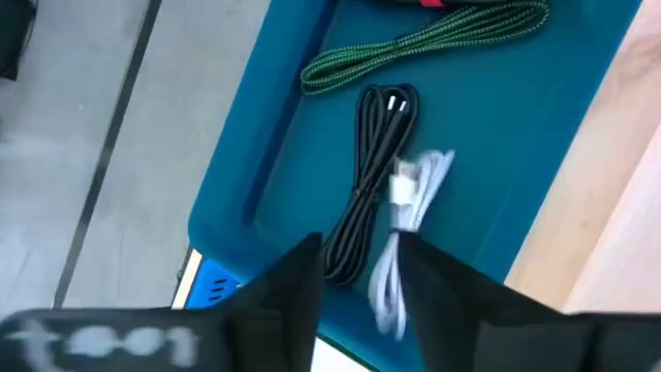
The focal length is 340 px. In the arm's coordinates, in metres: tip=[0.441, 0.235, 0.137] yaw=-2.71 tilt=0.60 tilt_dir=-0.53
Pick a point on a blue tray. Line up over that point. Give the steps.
Blue tray: pixel (258, 155)
Going straight down, the gripper lands at: (418, 239)
Error right in the image ≈ -0.113 m
Error up in the image ≈ 0.064 m
Image right, in the arm's axes = (cos(yaw), sin(yaw)) = (cos(-2.71), sin(-2.71)) = (-0.908, -0.418)
Image up, in the arm's axes = (-sin(yaw), cos(yaw)) = (0.418, -0.908)
Move = error right × image right + error up × image up = -0.113 × (-0.908, -0.418) + 0.064 × (0.418, -0.908) = (0.129, -0.011) m
New position = tip + move = (0.441, 0.235) + (0.129, -0.011) = (0.570, 0.224) m
Distance to move = √(0.129² + (-0.011)²) = 0.129 m
Already lined up (within 0.02 m)? 0.129 ≥ 0.02, so no
